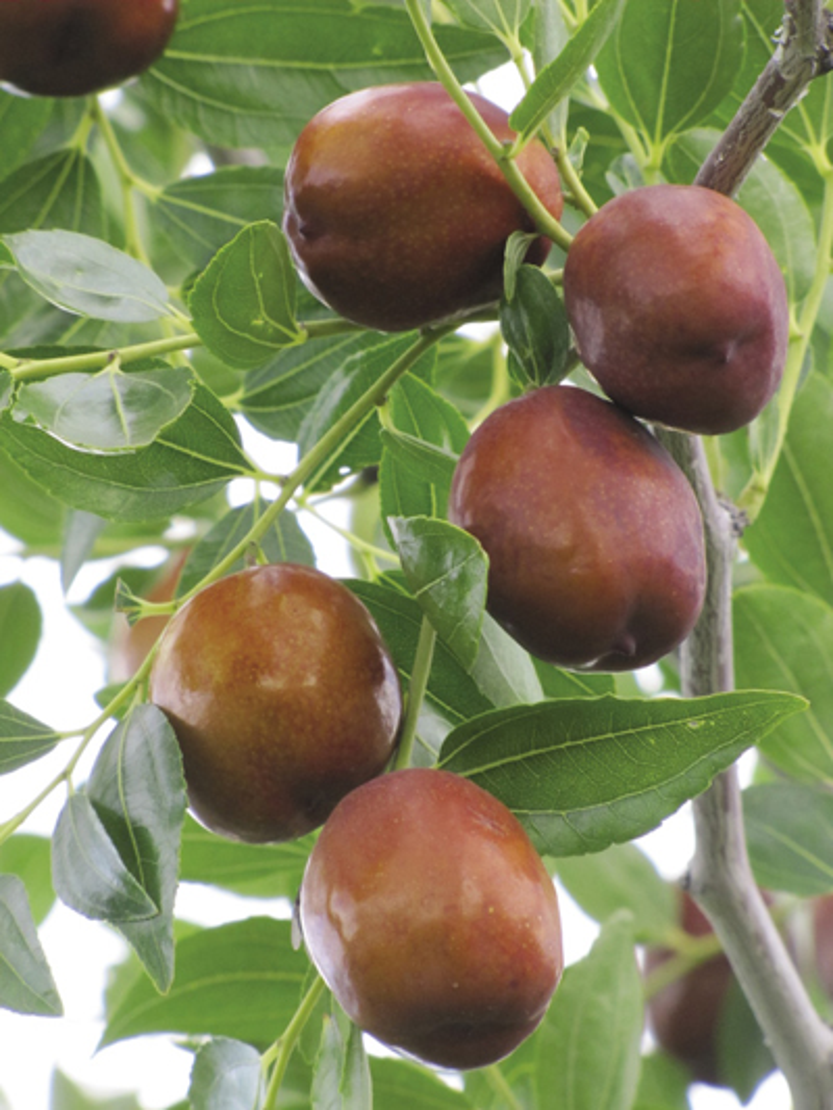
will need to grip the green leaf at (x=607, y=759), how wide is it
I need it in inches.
Probably around 0.7 inches.
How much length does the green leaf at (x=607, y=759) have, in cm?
Somewhere around 4.4 centimetres.
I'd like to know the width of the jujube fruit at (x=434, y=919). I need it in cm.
2.7 centimetres
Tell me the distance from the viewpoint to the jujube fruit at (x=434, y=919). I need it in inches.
It's about 9.6 inches away.
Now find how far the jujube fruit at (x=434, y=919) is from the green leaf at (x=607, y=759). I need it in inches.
Approximately 1.4 inches.
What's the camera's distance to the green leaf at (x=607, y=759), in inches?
Maybe 10.5 inches.
